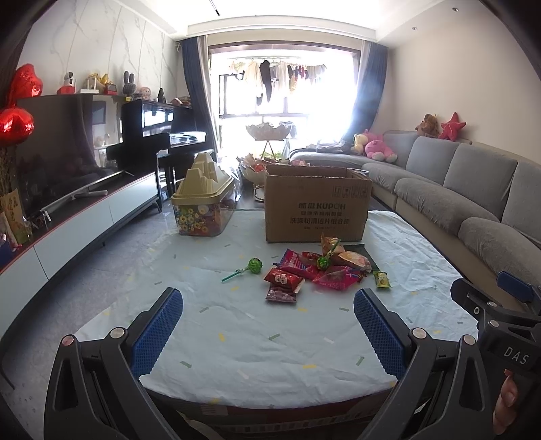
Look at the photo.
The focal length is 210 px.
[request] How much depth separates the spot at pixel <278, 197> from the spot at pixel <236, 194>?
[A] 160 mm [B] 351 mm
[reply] [B]
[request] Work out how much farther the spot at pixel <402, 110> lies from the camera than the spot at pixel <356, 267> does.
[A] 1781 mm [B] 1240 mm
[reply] [A]
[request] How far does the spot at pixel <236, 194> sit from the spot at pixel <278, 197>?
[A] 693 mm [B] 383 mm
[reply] [B]
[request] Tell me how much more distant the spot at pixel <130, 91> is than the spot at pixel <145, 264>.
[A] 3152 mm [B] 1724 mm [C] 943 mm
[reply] [C]
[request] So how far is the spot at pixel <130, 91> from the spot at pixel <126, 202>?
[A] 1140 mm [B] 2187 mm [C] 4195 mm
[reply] [A]
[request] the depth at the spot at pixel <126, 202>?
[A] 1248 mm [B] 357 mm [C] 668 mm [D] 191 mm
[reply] [A]
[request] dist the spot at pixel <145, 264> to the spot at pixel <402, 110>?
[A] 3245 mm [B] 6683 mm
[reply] [A]
